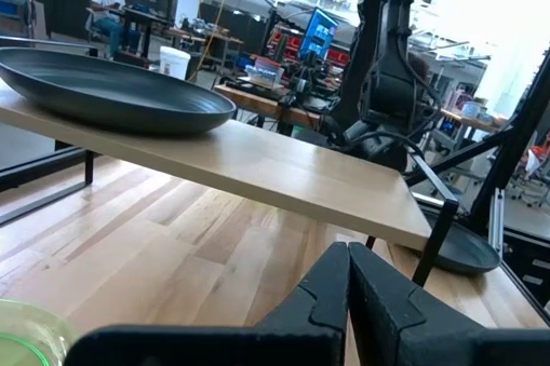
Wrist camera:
From the hand's current position, the translucent neon green round plate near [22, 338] is to the left.
Projected onto the approach axis, the distance from the fingertips to the translucent neon green round plate comes to 10.7 cm.
For the jaws to point directly at the translucent neon green round plate, the camera frame direction is down.
